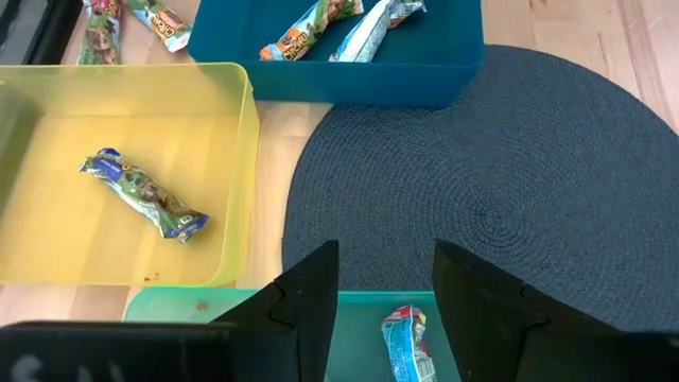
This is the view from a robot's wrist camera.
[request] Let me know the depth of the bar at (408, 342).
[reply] Approximately 24.0 centimeters.
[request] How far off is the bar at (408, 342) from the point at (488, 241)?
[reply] Approximately 11.7 centimeters.
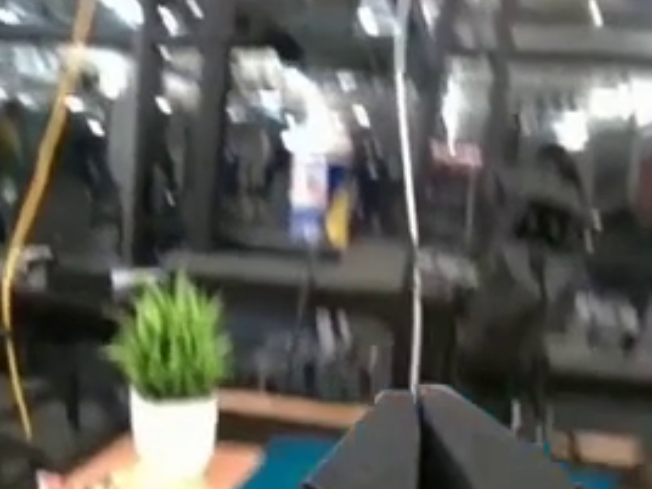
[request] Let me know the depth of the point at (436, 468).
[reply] Approximately 8.5 centimeters.
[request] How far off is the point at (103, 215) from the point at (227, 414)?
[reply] Approximately 289.2 centimeters.
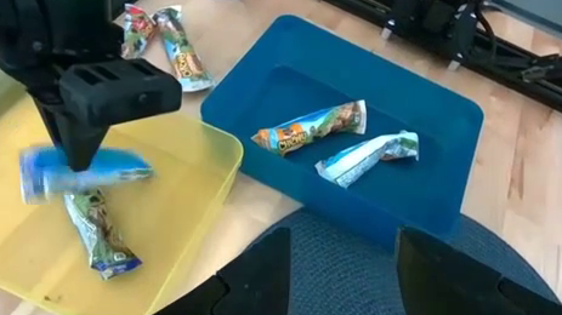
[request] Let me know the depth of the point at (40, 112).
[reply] Approximately 27.3 centimeters.
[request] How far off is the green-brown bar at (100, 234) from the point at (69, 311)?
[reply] Approximately 6.5 centimeters.
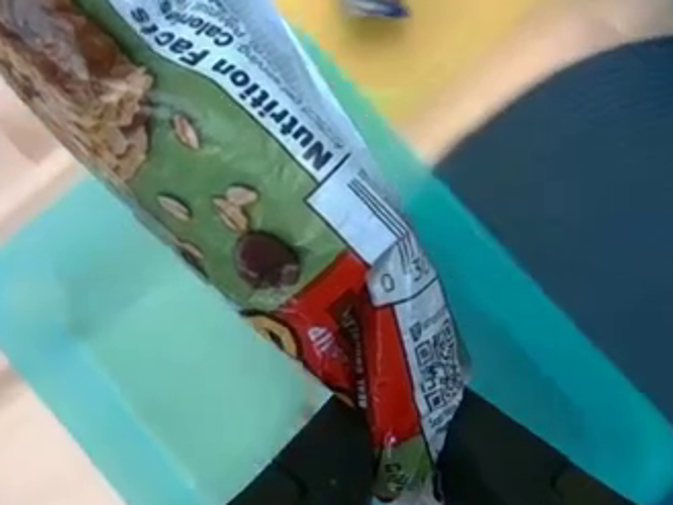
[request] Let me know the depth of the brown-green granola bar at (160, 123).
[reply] Approximately 7.5 centimeters.
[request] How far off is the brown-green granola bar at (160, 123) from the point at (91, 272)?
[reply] Approximately 28.2 centimeters.
